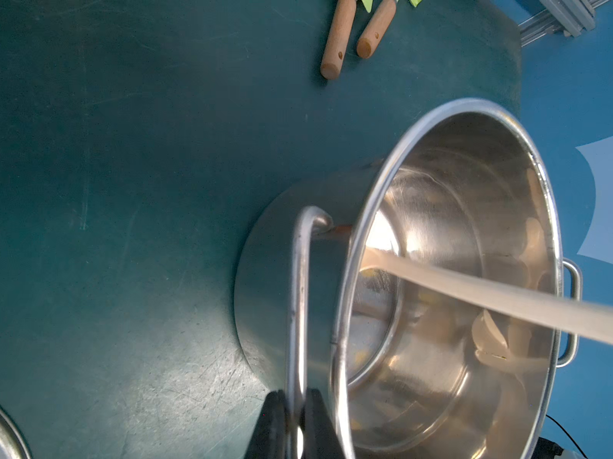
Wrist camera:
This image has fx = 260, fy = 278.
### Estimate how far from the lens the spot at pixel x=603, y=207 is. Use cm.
52.8 cm.

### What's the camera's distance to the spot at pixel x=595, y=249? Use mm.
532 mm.

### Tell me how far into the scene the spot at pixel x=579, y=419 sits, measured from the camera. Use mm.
517 mm.

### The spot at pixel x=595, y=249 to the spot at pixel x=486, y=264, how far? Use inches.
19.7 in.

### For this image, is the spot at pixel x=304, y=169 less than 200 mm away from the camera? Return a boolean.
False

